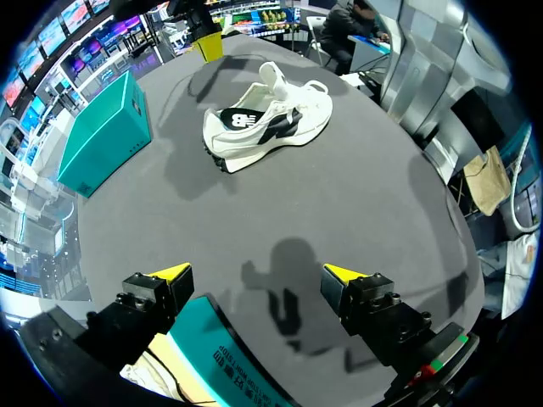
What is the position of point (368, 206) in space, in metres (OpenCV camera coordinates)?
(0.193, 0.006, 0.299)

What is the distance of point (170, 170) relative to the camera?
354mm

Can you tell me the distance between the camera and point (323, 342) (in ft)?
0.73

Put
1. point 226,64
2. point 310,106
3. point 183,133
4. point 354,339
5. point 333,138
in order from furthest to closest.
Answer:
point 226,64 → point 183,133 → point 333,138 → point 310,106 → point 354,339

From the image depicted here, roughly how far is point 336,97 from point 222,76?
366 millimetres

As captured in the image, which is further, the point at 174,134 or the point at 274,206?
the point at 174,134

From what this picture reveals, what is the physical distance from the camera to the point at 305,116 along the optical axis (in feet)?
1.02

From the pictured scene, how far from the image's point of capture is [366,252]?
27.1cm

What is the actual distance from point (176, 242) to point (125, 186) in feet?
0.75

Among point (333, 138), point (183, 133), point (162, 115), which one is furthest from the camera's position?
point (162, 115)

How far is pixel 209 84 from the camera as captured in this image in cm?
46.3

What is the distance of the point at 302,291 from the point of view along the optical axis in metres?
0.26

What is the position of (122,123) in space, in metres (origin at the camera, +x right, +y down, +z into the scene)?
(-0.337, -0.188, 0.289)

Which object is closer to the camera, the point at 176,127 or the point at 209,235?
the point at 209,235

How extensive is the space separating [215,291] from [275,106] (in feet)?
1.04

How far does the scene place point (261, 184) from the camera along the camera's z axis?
1.074ft

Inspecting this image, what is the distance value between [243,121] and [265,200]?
0.14m

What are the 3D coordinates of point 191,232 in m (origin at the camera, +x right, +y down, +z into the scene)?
(-0.136, 0.054, 0.304)

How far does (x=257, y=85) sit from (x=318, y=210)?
0.24m

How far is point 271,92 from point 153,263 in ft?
1.29

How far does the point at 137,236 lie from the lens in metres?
0.30

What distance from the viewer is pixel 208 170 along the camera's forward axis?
346mm

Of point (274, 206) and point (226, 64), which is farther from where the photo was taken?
point (226, 64)
